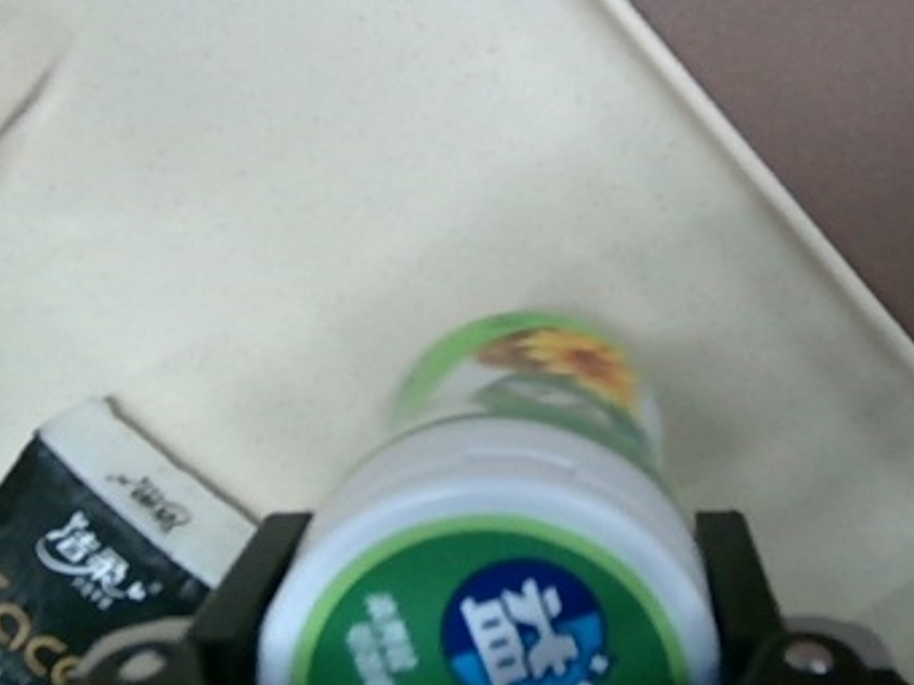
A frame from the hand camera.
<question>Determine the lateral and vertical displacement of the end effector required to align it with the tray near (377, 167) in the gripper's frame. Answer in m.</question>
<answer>0.030 to the left, 0.052 up</answer>
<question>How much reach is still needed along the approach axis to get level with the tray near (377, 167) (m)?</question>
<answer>0.057</answer>
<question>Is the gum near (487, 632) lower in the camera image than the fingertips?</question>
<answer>yes</answer>
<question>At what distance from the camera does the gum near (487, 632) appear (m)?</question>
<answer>0.115</answer>
